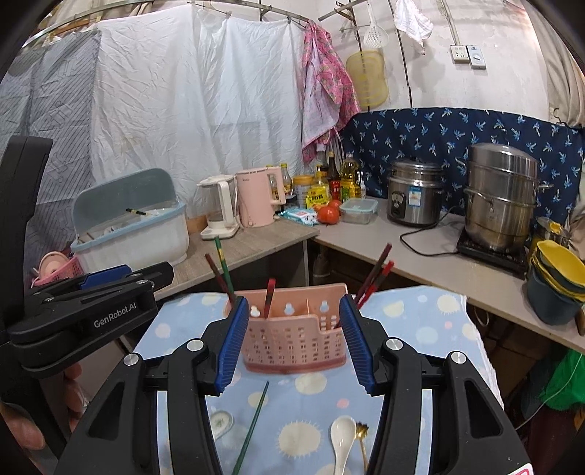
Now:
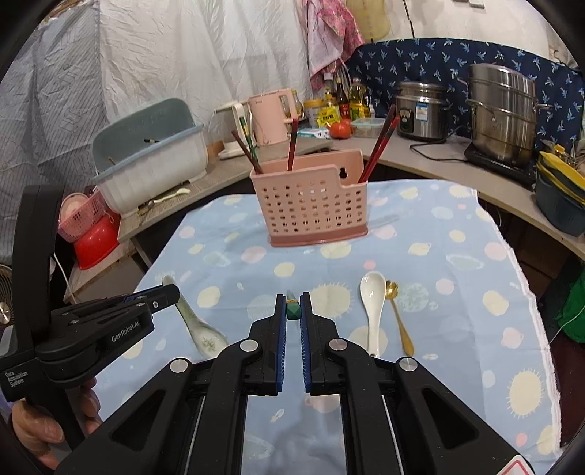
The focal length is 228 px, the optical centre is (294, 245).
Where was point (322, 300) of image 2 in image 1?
[292, 436]
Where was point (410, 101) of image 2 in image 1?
[403, 184]
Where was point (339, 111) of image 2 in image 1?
[329, 190]
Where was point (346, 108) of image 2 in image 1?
[336, 185]
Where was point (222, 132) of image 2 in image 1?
[206, 206]
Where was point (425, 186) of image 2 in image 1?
[412, 298]
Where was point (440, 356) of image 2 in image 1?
out of view
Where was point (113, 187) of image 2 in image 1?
[90, 262]
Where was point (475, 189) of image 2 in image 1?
[464, 295]
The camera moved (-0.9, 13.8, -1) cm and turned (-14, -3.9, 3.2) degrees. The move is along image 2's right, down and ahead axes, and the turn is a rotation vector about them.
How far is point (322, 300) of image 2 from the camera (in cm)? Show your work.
Same point in image 1: (292, 436)
Lens distortion: too large to triangulate
Estimated depth ≈ 31.9 cm
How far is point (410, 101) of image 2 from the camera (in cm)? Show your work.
Same point in image 1: (403, 184)
Lens distortion: too large to triangulate
Estimated depth ≈ 68.5 cm
